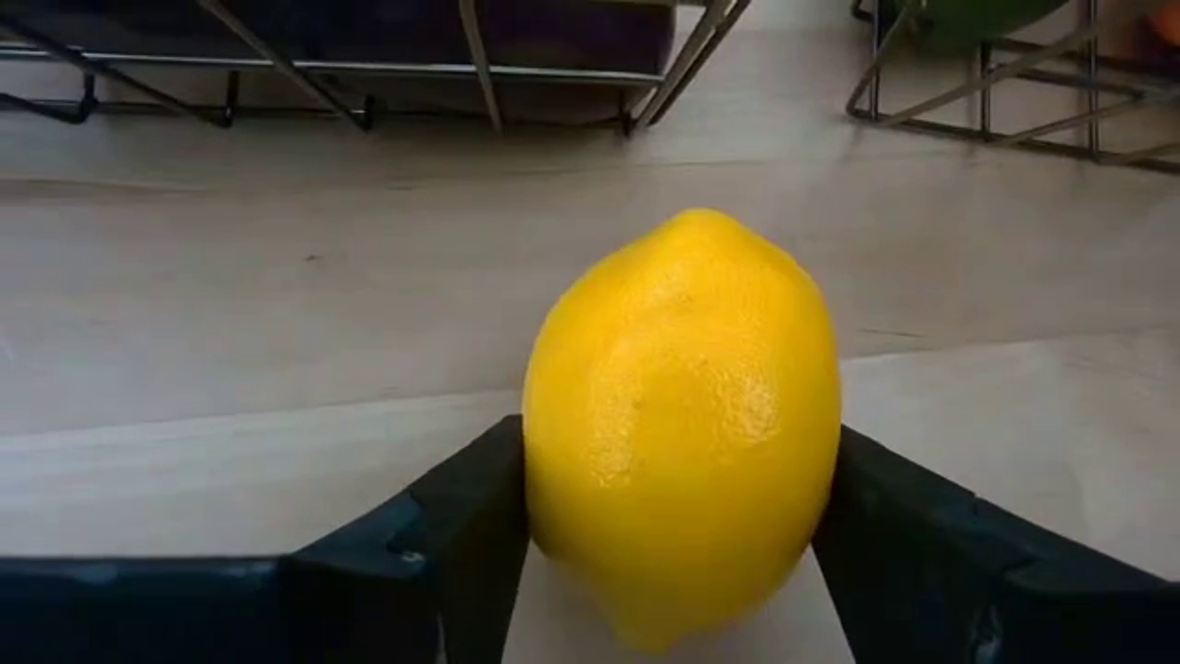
Width across the yellow lemon at (683, 384), please. Reply in plain English.
The width of the yellow lemon at (683, 384) is 0.055 m.
Say the depth of the yellow lemon at (683, 384). Reply in plain English.
Relative to the camera, the yellow lemon at (683, 384) sits at a depth of 0.079 m.
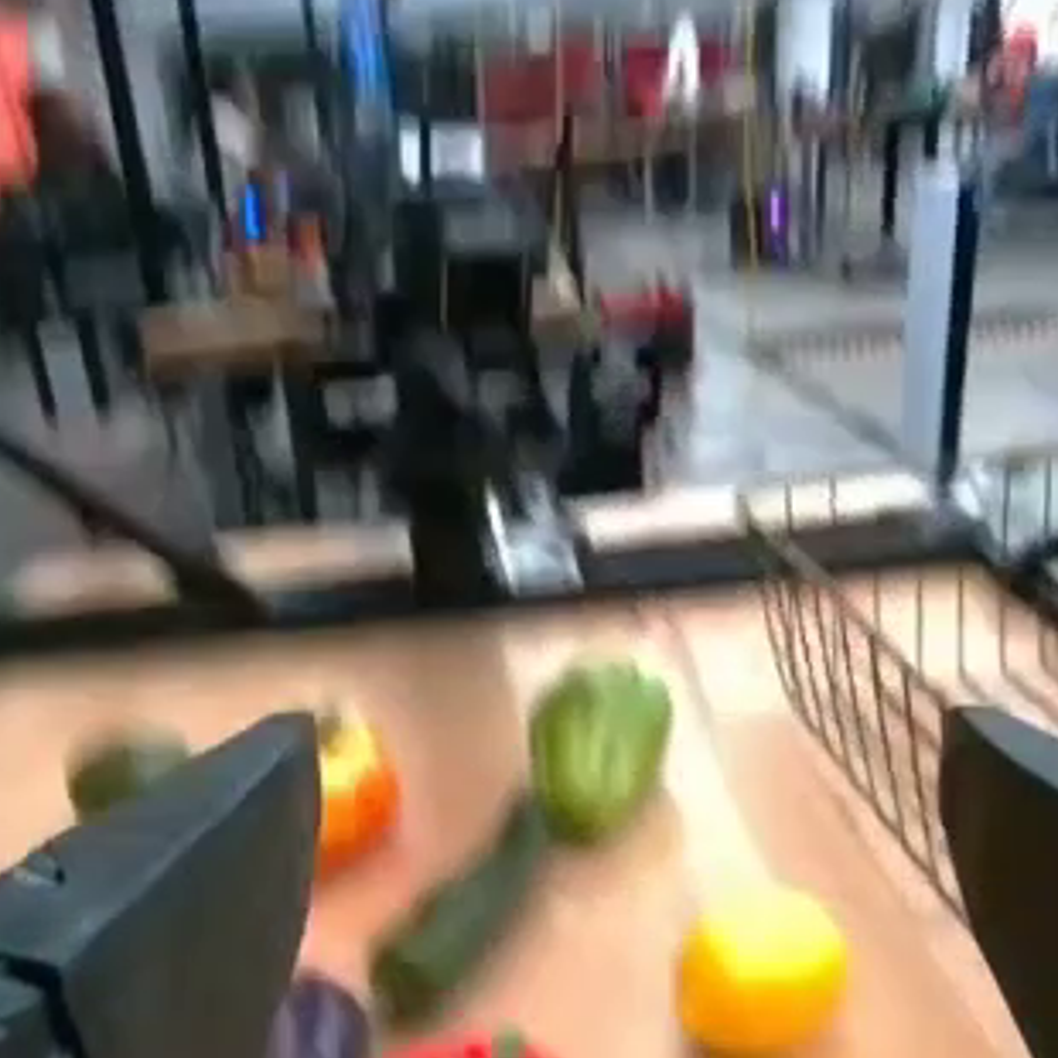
Width across the yellow pepper at (766, 940), please. Reply in plain English.
The width of the yellow pepper at (766, 940) is 0.060 m.
Say the depth of the yellow pepper at (766, 940). Reply in plain English.
Relative to the camera, the yellow pepper at (766, 940) sits at a depth of 0.396 m.
